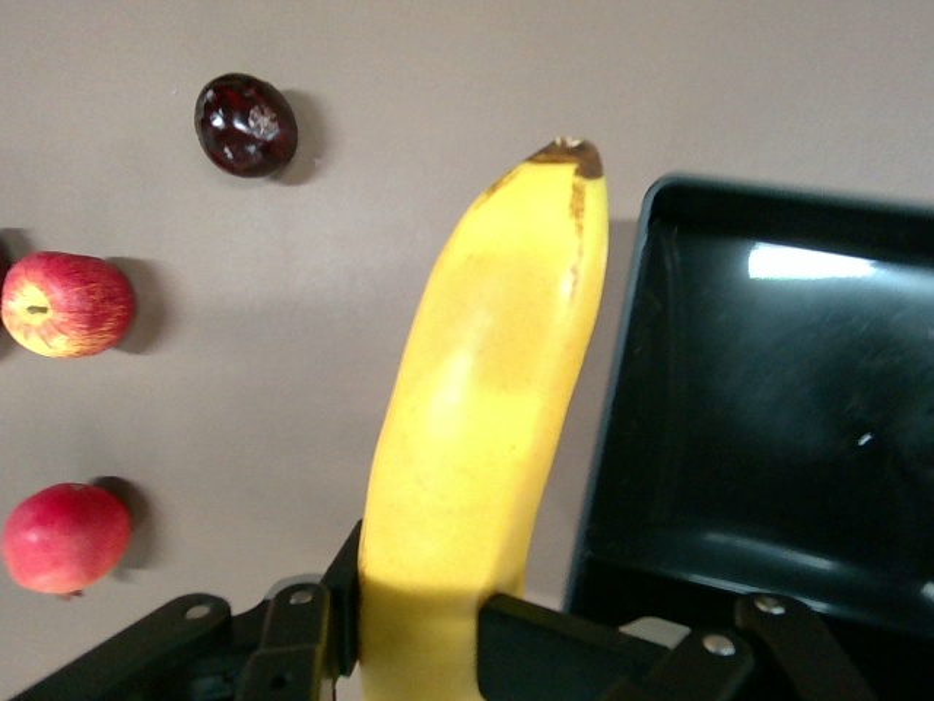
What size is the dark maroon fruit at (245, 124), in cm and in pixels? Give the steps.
Physical size ≈ 5.8 cm
Edge pixels: (245, 75), (245, 175)
Apparent size = 175 - 75 = 100 px
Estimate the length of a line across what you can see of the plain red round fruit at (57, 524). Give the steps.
Physical size ≈ 7.7 cm
Edge pixels: (37, 492), (94, 582)
Apparent size = √((94 - 37)² + (582 - 492)²) = 107 px
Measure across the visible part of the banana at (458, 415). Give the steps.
Physical size ≈ 3.7 cm
Edge pixels: (392, 398), (557, 442)
Apparent size = √((557 - 392)² + (442 - 398)²) = 171 px
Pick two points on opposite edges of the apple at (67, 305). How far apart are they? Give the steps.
Physical size ≈ 6.9 cm
Edge pixels: (67, 253), (67, 357)
Apparent size = 357 - 253 = 104 px
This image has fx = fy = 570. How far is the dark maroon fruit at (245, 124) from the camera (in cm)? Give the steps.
Distance from the camera = focal length × physical size / apparent size = 570 × 5.8 / 100 = 33.1 cm
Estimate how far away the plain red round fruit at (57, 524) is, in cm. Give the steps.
Distance from the camera = focal length × physical size / apparent size = 570 × 7.7 / 107 = 41.0 cm
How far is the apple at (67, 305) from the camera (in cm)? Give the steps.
Distance from the camera = focal length × physical size / apparent size = 570 × 6.9 / 104 = 37.8 cm
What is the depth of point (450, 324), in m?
0.12
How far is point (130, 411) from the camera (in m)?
0.44
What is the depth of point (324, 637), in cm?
9.9
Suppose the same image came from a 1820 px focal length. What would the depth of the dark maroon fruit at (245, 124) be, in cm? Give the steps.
Distance from the camera = focal length × physical size / apparent size = 1820 × 5.8 / 100 = 105.6 cm
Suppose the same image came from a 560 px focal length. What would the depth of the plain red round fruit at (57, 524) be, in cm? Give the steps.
Distance from the camera = focal length × physical size / apparent size = 560 × 7.7 / 107 = 40.3 cm
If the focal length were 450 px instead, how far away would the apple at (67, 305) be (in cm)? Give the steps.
Distance from the camera = focal length × physical size / apparent size = 450 × 6.9 / 104 = 29.9 cm
